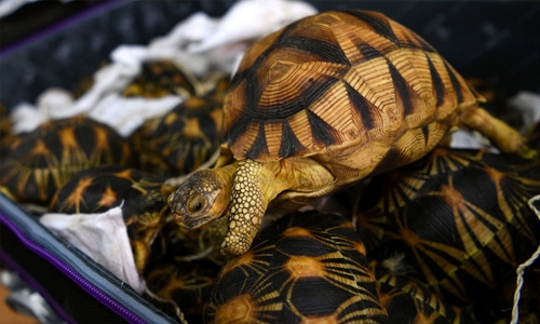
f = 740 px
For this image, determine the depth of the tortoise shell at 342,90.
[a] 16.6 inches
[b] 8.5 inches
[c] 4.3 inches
a
